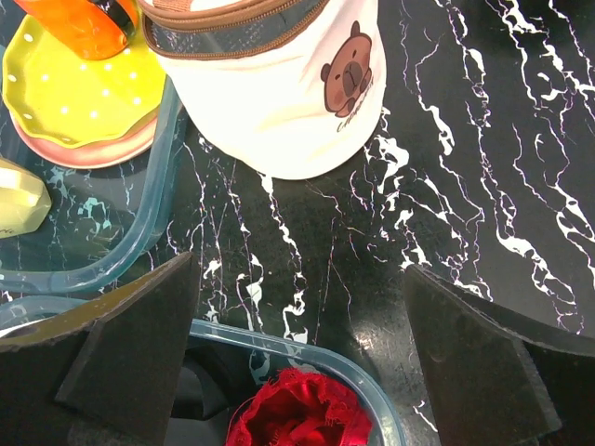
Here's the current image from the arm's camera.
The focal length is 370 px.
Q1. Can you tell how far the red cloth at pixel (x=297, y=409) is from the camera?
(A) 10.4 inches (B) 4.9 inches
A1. A

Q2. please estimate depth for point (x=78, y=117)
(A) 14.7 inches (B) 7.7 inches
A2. A

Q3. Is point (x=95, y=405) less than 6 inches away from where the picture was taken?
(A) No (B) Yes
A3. B

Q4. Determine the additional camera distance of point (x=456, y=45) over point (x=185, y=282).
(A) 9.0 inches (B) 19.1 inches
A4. A

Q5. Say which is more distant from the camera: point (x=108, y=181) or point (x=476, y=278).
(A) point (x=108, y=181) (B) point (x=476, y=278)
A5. A

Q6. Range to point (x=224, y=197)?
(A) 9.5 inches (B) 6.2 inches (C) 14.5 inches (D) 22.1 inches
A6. C

